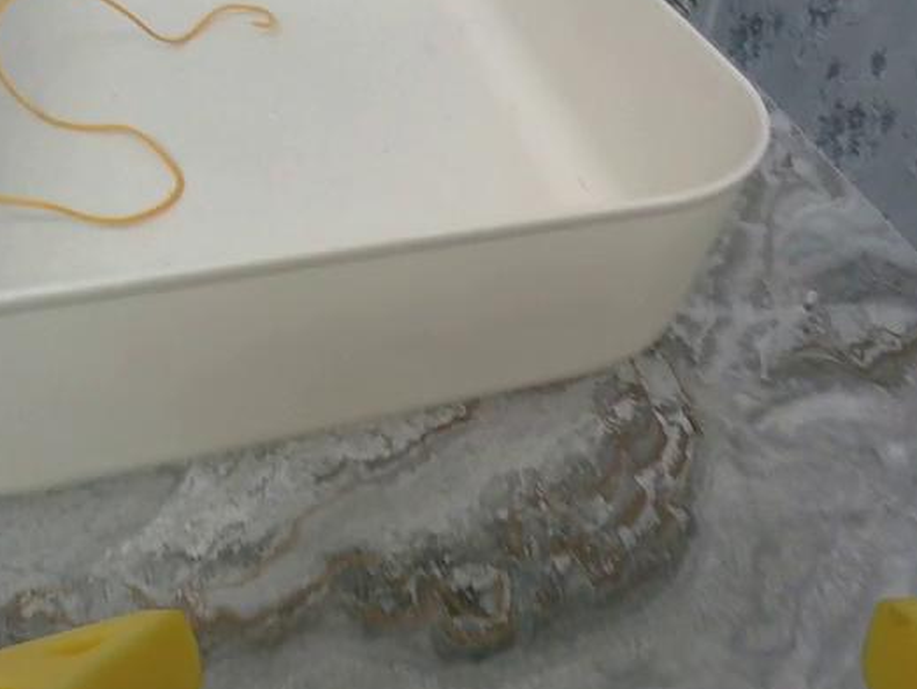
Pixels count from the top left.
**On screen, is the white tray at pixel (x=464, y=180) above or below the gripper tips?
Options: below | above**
above

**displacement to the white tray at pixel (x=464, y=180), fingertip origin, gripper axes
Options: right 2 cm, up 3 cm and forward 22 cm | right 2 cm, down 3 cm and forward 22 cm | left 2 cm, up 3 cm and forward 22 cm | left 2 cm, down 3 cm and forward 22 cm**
left 2 cm, up 3 cm and forward 22 cm

